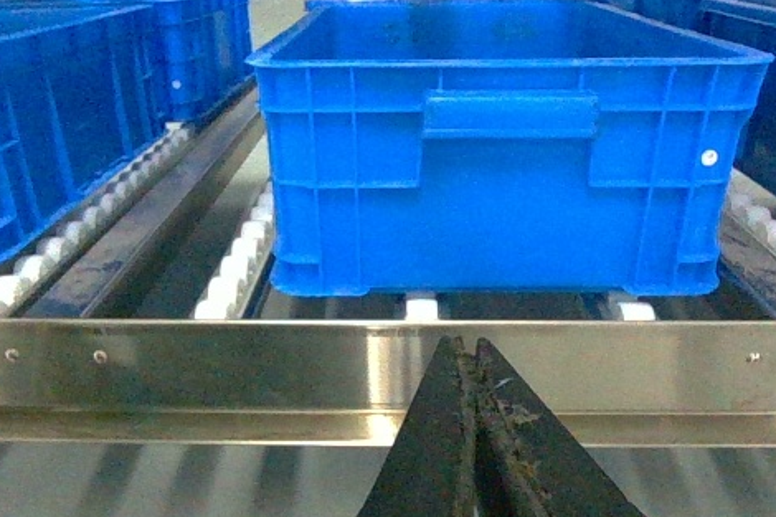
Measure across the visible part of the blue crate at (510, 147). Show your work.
Actual size ~ 29.7 cm
Edges: (269, 147), (735, 147)
Apparent size = 735 - 269 = 466 px
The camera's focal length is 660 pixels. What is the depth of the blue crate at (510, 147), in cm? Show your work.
Distance = focal length * actual size / apparent size = 660 * 29.7 / 466 = 42.1 cm
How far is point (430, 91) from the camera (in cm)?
39.4
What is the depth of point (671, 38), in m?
0.53
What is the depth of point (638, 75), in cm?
39.2
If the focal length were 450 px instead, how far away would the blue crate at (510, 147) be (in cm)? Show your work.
Distance = focal length * actual size / apparent size = 450 * 29.7 / 466 = 28.7 cm
